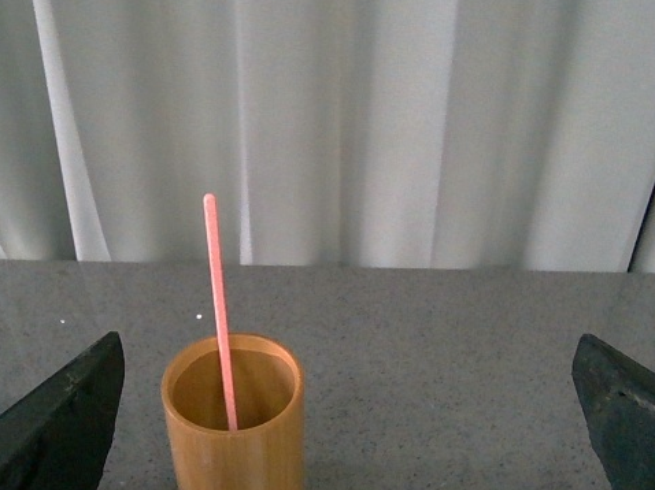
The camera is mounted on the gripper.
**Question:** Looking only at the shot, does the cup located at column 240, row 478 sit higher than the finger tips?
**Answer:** No

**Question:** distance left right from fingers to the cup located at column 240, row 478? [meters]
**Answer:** Left 0.037 m

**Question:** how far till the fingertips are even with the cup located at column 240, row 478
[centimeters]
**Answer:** 11.1 cm

